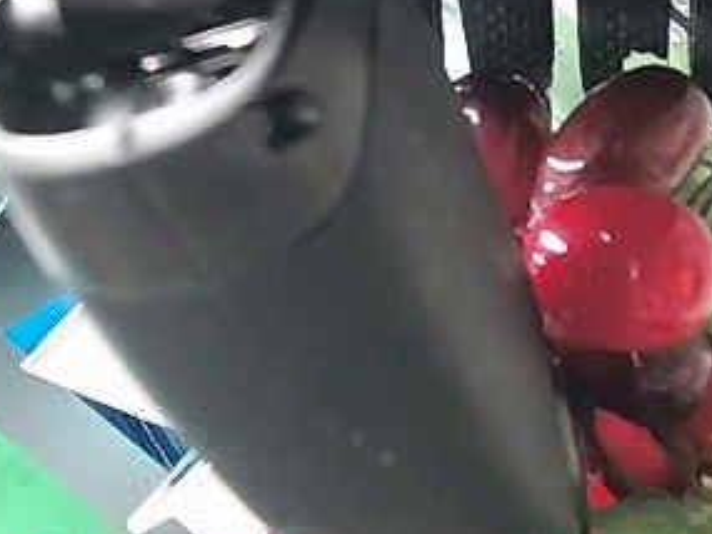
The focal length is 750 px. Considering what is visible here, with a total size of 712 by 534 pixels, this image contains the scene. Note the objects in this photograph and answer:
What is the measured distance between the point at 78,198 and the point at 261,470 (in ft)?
0.09

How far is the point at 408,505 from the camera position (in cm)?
7.3

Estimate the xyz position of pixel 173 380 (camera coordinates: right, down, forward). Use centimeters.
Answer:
(-1.3, 0.8, 6.2)

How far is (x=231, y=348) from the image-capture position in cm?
5.9

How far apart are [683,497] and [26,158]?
9.2 cm

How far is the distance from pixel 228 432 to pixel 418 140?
28mm

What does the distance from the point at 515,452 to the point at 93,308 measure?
0.04 metres

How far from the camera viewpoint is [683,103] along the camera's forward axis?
103mm

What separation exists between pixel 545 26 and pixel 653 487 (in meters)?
0.08

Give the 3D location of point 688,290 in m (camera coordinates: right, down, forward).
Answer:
(0.040, 0.003, 0.085)

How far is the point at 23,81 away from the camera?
0.06 metres

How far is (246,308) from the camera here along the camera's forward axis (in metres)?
0.06

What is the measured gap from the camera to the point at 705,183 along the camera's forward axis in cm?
11.3

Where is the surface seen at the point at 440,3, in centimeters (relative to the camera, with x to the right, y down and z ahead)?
(1.3, -4.2, 11.6)

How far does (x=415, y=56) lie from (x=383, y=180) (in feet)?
0.03

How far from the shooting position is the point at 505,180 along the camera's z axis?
0.370 feet

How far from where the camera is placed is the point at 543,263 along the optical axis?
9.3 centimetres

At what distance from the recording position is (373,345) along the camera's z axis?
6.1 cm
